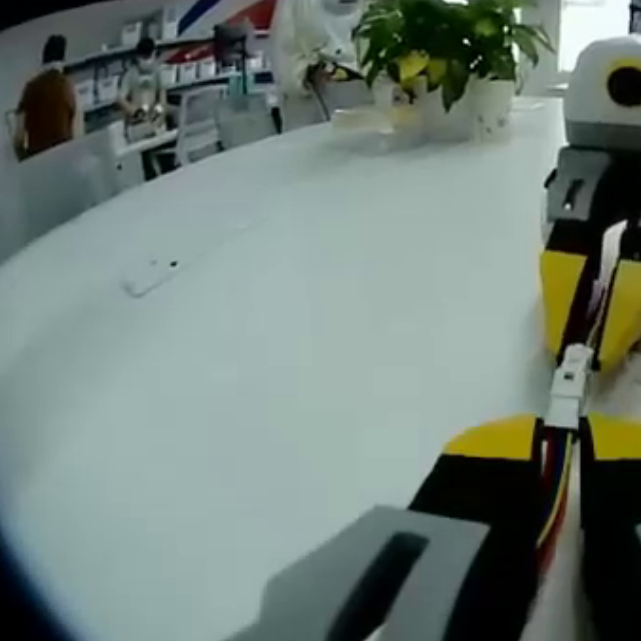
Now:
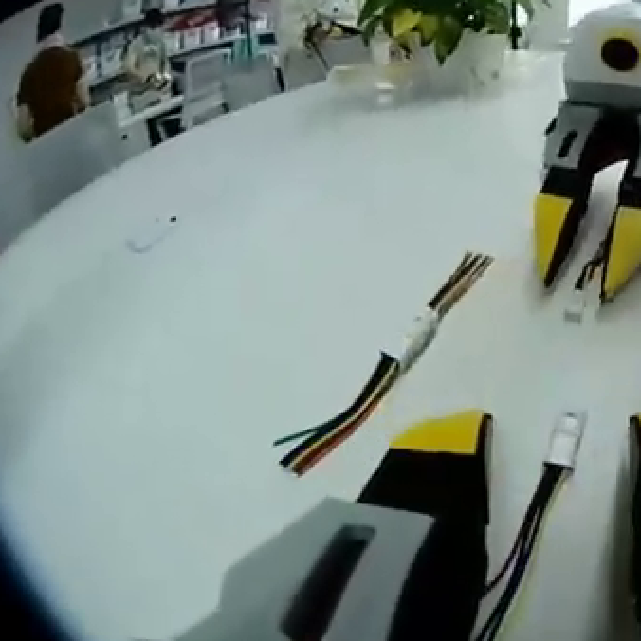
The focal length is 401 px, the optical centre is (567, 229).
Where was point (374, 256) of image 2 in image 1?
[407, 318]
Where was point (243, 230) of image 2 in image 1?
[254, 281]
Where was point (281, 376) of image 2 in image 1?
[321, 454]
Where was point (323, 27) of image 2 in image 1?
[326, 68]
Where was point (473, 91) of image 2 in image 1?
[479, 139]
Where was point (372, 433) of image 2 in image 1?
hidden
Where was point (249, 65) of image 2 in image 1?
[244, 103]
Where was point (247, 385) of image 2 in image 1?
[280, 464]
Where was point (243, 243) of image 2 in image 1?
[255, 297]
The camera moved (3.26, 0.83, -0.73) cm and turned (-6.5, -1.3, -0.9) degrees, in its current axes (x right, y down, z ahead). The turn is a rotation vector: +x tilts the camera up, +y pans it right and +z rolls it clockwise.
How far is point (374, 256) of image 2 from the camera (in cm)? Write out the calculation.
Same point in image 1: (407, 318)
Lens distortion: too large to triangulate
Depth ≈ 23.3 cm
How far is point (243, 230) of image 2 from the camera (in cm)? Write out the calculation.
Same point in image 1: (254, 281)
Lens distortion: too large to triangulate
Depth ≈ 25.0 cm
